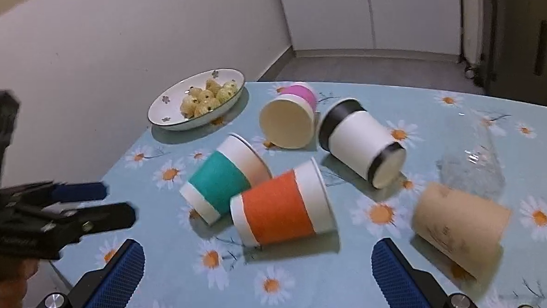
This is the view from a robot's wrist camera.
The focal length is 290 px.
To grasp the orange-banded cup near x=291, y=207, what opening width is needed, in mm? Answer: Probably around 59 mm.
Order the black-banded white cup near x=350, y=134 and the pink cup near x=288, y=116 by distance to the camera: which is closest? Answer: The black-banded white cup is nearer the lens.
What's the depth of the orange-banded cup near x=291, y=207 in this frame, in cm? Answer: 24.9 cm or so.
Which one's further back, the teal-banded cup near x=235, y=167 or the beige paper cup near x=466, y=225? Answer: Looks like the teal-banded cup.
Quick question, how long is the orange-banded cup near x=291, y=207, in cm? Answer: Around 9.0 cm long.
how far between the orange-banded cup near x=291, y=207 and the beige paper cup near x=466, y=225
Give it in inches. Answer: Straight line: 6.1 in.
